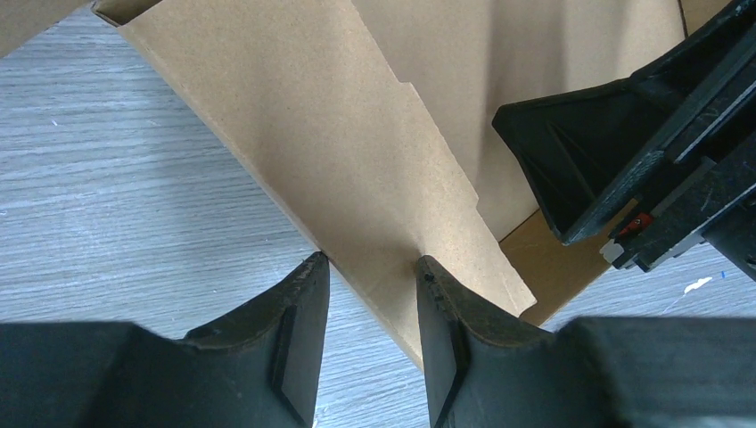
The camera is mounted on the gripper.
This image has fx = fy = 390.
how far is the box at pixel [348, 91] in front of gripper along the direction its pointing
Round it. -> 3 centimeters.
Please check if the fingers are aligned to the box at pixel [348, 91] within 2.4 centimeters. (yes/no) -> No.
